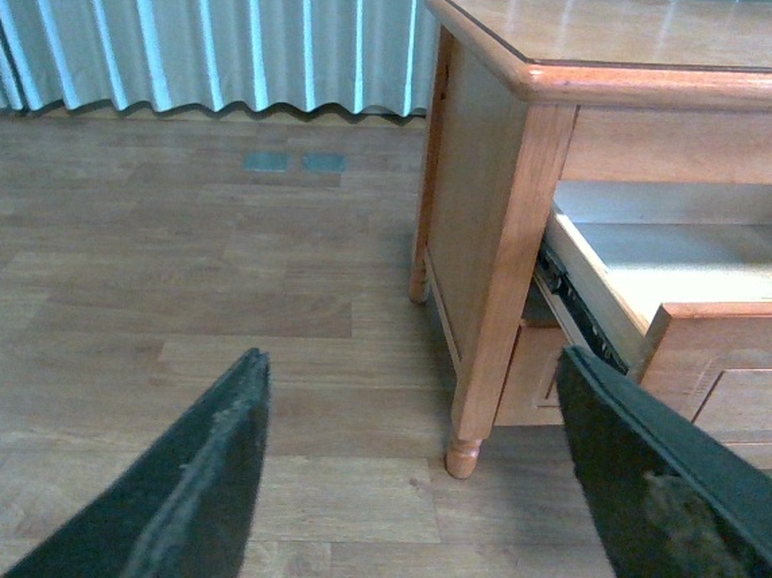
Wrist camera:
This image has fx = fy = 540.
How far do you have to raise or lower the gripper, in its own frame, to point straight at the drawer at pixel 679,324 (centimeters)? 11.0 down
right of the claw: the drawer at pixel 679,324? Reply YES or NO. YES.
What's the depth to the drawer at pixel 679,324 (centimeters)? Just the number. 29.4
